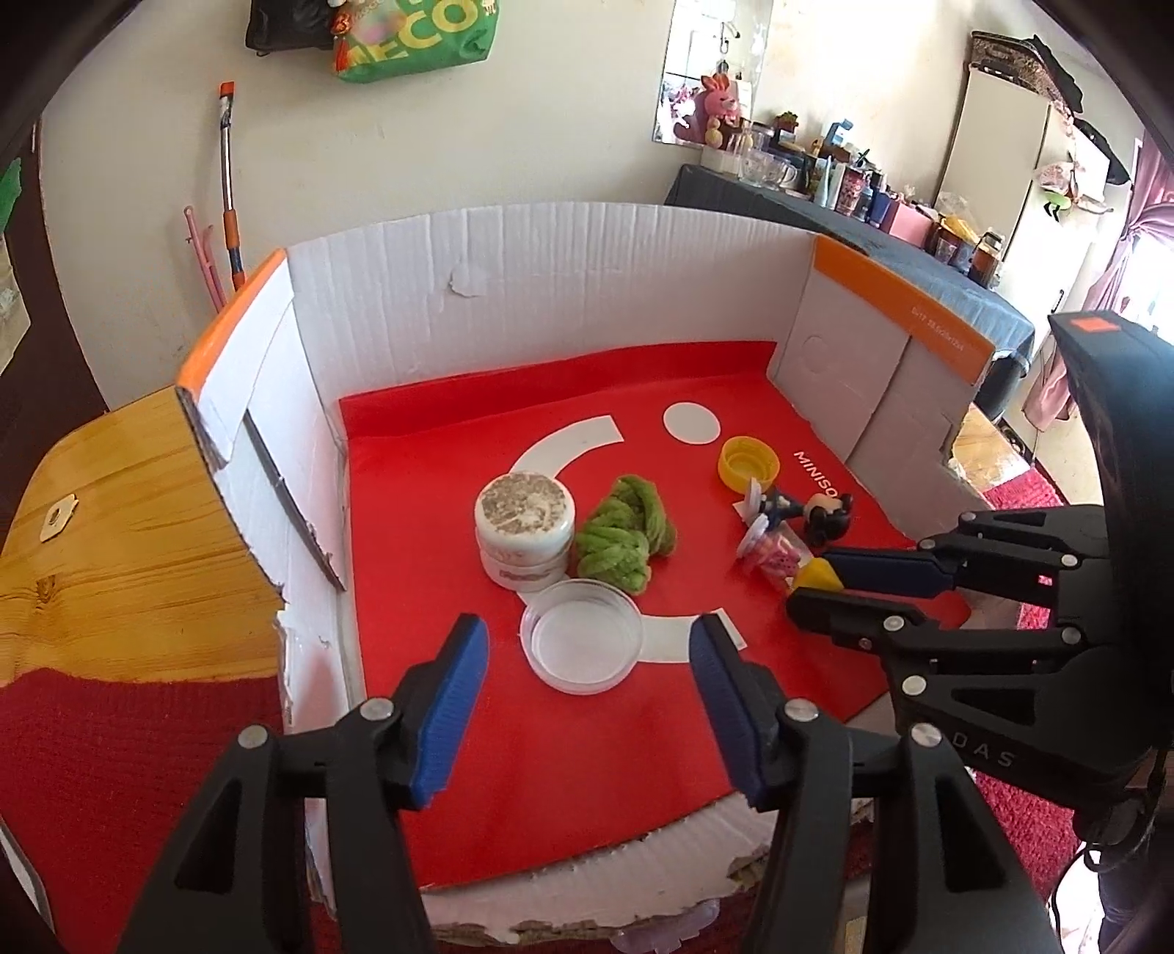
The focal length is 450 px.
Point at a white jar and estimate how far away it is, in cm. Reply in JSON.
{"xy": [523, 530], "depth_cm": 14.5}
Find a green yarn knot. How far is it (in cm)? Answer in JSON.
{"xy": [621, 536], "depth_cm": 15.5}
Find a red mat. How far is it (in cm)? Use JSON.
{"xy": [441, 470], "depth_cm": 19.9}
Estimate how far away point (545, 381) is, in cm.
22.3
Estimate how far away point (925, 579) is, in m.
0.132
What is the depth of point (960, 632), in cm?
9.3
